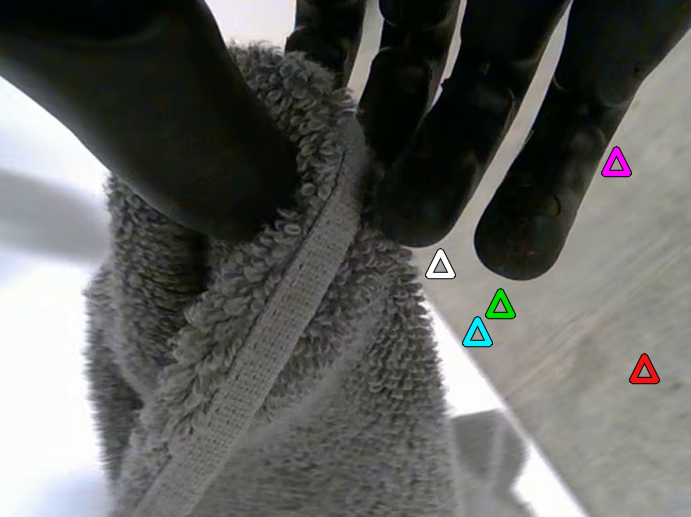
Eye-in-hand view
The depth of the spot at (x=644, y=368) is 55.6 cm.
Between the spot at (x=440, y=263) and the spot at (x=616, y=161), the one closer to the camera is the spot at (x=616, y=161).
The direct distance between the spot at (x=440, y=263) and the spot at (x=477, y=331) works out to 10.1 cm.
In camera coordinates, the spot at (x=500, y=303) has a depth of 66.6 cm.
